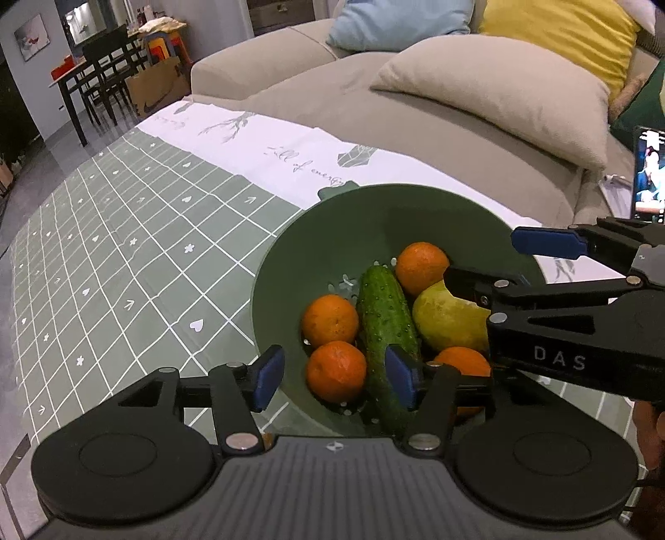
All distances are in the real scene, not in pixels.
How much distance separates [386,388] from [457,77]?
487mm

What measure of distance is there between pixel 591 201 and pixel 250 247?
480mm

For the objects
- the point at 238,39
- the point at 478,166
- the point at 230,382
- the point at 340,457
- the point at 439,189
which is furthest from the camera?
the point at 238,39

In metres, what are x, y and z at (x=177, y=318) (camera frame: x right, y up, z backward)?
(-0.158, -0.041, -0.284)

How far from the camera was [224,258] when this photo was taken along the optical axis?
0.323 m

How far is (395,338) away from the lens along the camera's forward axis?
20.1 centimetres

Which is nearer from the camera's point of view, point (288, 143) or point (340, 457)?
point (340, 457)

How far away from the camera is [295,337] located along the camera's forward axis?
228 millimetres

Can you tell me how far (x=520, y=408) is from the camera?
65mm

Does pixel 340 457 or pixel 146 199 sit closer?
pixel 340 457

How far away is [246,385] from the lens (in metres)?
0.098

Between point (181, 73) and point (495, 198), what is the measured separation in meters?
2.451

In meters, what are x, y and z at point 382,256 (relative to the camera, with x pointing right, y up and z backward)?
(0.043, 0.020, -0.277)

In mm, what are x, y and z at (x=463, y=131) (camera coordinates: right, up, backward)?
(205, 231, -422)

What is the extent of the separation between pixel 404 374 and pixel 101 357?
330mm

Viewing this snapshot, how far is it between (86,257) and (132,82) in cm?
219.2

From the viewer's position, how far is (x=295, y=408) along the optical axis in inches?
5.87

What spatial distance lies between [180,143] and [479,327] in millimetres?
600

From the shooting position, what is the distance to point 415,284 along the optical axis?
0.242 meters

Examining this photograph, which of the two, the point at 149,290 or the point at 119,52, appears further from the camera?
the point at 119,52

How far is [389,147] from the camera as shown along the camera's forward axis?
1.368ft

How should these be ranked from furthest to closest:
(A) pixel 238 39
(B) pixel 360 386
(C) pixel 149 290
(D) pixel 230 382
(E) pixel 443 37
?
(A) pixel 238 39, (E) pixel 443 37, (C) pixel 149 290, (B) pixel 360 386, (D) pixel 230 382

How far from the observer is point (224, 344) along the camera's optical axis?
0.264 metres
